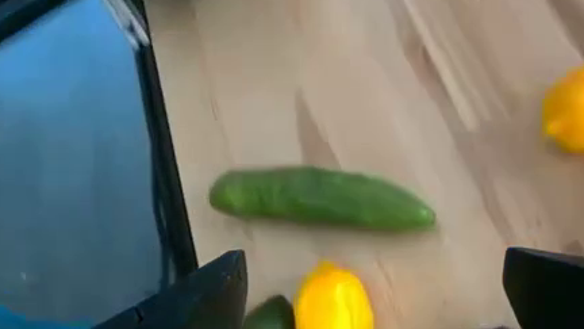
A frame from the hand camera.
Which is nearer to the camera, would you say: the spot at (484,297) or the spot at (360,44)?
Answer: the spot at (484,297)
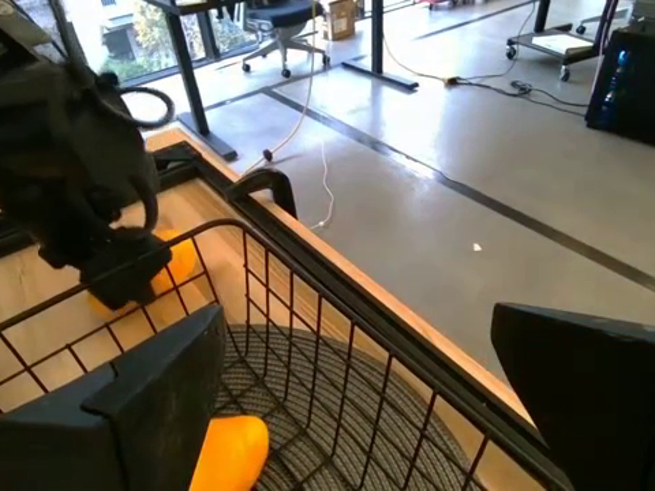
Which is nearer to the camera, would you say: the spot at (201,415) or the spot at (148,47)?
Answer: the spot at (201,415)
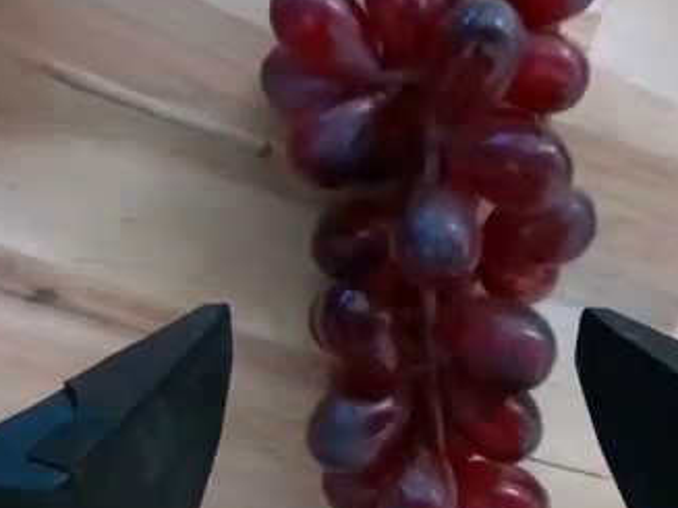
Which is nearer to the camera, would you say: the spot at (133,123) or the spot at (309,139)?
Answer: the spot at (309,139)
